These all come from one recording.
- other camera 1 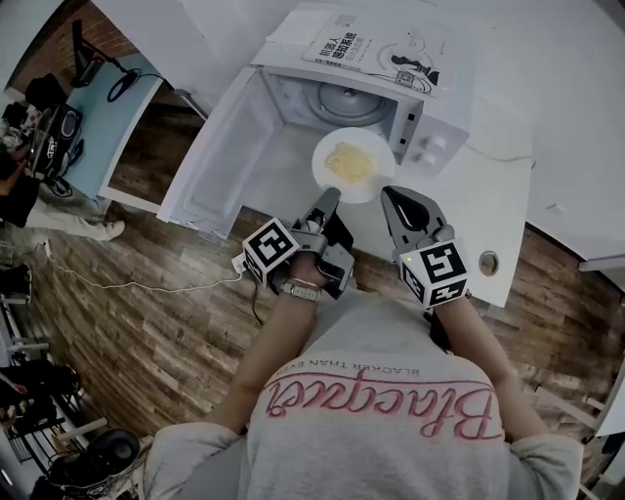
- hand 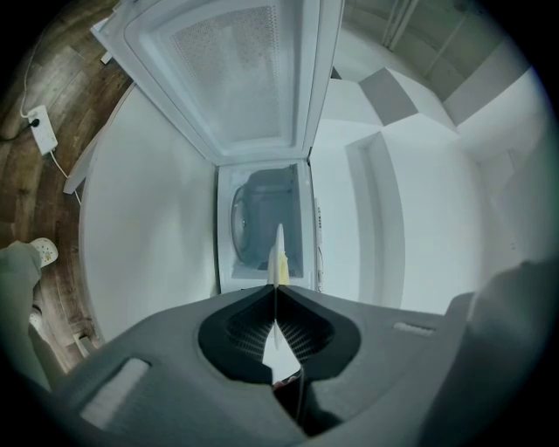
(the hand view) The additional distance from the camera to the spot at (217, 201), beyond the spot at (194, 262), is 78 mm.
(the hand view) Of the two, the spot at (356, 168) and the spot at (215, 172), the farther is the spot at (356, 168).
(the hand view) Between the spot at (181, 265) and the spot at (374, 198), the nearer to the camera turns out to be the spot at (181, 265).
